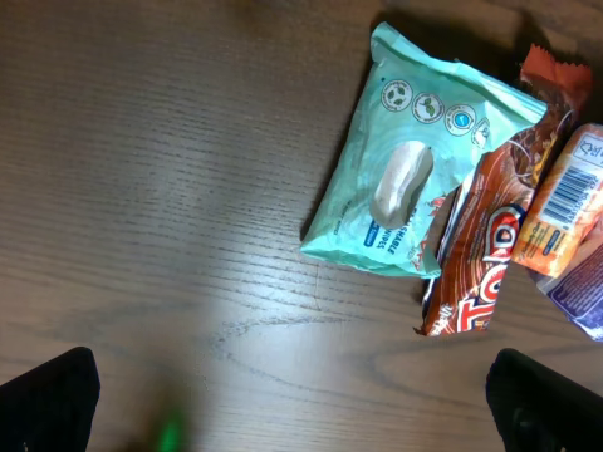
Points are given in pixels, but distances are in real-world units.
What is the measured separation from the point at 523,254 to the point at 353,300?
0.350ft

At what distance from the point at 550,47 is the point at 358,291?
6.77 inches

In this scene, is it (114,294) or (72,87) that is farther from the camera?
(114,294)

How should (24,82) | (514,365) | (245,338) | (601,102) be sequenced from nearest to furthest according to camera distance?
(514,365) → (24,82) → (601,102) → (245,338)

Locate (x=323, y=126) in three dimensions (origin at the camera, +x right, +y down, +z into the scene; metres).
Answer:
(0.011, -0.053, 0.217)

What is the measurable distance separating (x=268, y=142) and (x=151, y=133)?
0.062 meters

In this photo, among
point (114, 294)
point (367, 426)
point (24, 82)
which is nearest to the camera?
point (24, 82)

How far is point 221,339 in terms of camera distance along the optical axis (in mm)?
284

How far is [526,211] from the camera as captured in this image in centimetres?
21.2

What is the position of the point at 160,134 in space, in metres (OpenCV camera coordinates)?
(-0.075, -0.048, 0.214)

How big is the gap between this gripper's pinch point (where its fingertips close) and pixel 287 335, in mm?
196

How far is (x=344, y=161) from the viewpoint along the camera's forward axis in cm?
21.0

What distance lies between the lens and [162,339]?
0.924 feet

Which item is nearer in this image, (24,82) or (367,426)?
(24,82)

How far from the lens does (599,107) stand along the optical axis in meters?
0.221

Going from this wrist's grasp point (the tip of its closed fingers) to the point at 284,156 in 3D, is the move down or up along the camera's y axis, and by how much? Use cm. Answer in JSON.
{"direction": "up", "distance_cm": 7.2}

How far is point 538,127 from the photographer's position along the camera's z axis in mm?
197

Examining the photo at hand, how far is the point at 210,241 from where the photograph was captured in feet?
0.810

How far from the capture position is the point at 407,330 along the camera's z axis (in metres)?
0.290

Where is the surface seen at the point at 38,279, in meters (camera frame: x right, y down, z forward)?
(-0.167, 0.034, 0.253)

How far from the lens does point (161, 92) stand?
0.670ft

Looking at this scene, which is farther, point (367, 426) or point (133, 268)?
point (367, 426)

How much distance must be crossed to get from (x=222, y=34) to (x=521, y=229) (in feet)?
0.587

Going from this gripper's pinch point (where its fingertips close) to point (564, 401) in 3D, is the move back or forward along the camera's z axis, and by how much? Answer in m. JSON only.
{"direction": "back", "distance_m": 0.024}

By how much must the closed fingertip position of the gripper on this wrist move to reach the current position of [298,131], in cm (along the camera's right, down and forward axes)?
(0.2, -8.4, 12.3)

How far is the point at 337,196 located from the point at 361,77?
0.061m

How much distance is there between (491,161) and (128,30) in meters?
0.192
